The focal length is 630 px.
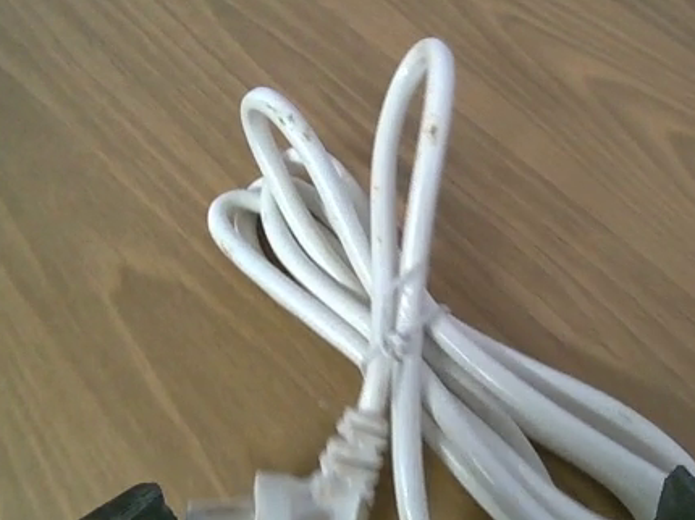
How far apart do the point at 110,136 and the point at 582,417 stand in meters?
0.20

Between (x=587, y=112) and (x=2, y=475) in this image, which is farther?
(x=587, y=112)

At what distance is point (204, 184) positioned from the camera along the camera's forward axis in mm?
231

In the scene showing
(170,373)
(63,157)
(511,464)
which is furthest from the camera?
(63,157)

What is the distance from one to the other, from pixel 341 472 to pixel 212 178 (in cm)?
12.1

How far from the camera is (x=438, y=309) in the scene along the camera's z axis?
0.16m

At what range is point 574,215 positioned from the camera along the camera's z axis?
20.0 centimetres

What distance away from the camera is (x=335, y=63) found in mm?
247

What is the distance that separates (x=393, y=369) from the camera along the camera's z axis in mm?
159

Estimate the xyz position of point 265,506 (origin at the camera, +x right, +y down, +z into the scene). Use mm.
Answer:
(-19, 58, 149)

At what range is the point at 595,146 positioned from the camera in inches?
8.29

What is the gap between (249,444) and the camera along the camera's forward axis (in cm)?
18.6

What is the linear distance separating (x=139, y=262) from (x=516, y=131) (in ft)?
0.45

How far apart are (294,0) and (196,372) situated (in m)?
0.16

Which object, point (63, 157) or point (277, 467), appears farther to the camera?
point (63, 157)

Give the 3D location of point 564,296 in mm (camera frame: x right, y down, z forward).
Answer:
(67, 11, 188)

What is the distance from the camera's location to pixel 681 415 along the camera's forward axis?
0.17 meters

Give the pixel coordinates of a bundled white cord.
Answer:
(416, 314)
